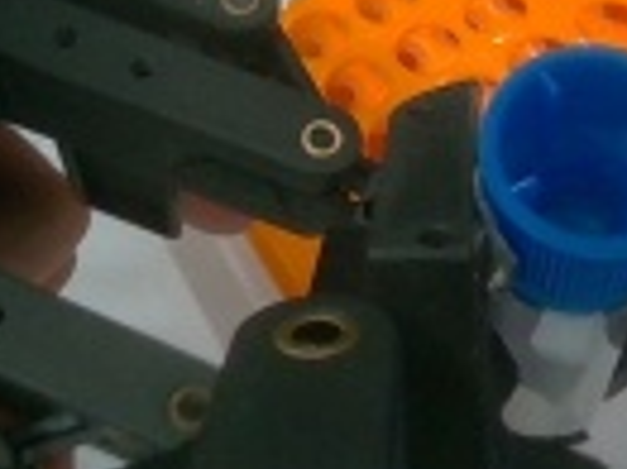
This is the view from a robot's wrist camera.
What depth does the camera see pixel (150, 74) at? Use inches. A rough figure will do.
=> About 5 inches.
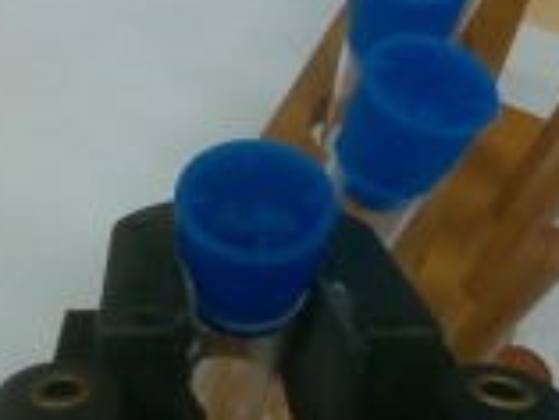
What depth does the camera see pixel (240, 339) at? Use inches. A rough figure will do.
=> About 3 inches.
